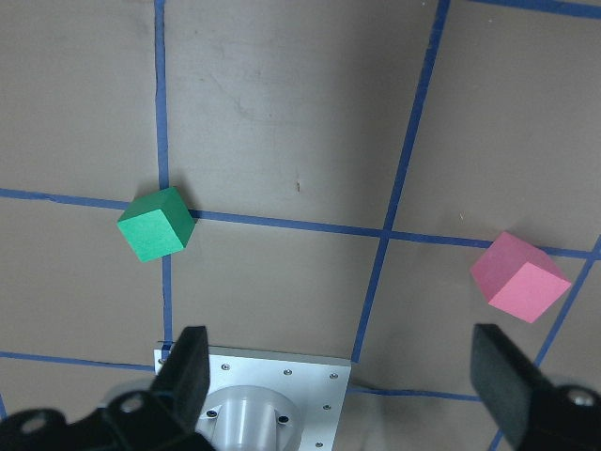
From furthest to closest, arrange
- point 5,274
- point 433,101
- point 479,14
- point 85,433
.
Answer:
point 5,274, point 433,101, point 479,14, point 85,433

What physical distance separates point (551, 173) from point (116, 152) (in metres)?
0.437

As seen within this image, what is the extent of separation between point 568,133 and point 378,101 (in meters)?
0.189

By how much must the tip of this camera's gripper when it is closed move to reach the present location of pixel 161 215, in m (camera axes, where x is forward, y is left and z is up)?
(0.250, 0.147, 0.047)

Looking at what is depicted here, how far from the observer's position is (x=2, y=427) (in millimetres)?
91

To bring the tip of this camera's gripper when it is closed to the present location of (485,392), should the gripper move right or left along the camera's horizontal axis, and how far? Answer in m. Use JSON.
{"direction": "right", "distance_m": 0.042}

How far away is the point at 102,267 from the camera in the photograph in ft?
1.641

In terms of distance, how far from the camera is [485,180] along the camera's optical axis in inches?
17.71

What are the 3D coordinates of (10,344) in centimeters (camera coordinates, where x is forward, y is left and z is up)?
(55.8, 37.9, -15.3)

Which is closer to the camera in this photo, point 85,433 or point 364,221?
point 85,433

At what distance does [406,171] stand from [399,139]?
0.035 m

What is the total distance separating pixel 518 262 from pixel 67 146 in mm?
460

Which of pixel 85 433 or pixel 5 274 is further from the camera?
pixel 5 274

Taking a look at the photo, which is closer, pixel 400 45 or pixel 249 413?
pixel 400 45

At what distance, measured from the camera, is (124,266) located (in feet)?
1.639

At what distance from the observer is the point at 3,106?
1.346 feet

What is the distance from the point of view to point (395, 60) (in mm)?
392

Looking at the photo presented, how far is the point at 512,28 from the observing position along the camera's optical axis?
1.244 feet

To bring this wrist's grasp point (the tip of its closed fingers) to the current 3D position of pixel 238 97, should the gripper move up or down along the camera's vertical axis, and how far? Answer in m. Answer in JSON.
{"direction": "up", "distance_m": 0.157}

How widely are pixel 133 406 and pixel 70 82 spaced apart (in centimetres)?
39.1

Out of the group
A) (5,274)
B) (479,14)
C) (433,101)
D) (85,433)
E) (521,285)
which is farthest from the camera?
(5,274)

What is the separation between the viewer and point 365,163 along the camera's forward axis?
0.441 meters

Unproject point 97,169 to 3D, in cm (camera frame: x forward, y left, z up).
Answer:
(44.2, 21.2, 5.5)

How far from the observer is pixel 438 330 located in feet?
1.799

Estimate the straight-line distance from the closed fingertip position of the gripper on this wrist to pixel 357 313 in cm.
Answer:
38.5

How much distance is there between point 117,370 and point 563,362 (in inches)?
23.20

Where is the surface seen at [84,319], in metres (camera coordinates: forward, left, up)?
(0.538, 0.275, -0.117)
